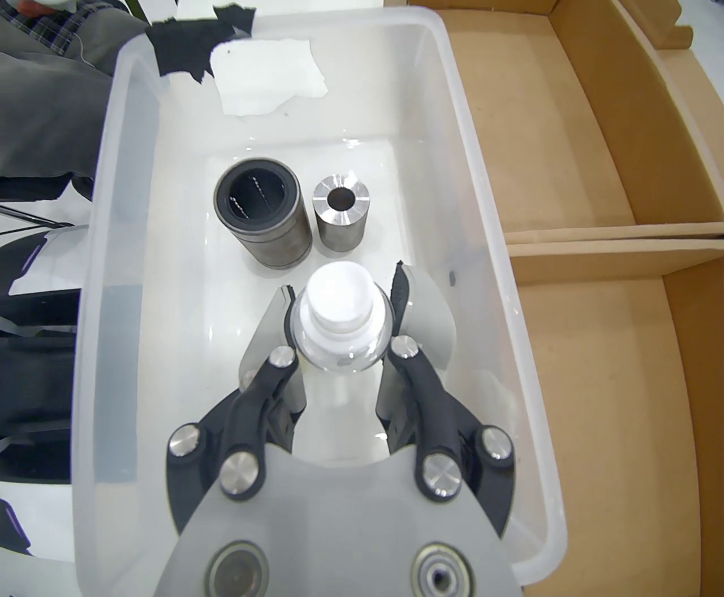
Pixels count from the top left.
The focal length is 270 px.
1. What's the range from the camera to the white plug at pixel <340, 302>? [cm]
~8.7 centimeters.
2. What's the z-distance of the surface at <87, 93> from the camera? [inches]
~12.7 inches.
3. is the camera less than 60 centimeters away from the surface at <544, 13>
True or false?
True.
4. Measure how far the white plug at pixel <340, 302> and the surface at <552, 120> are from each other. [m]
~0.319 meters.
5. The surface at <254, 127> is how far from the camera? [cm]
~22.2 centimeters.
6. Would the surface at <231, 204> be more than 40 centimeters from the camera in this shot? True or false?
False.
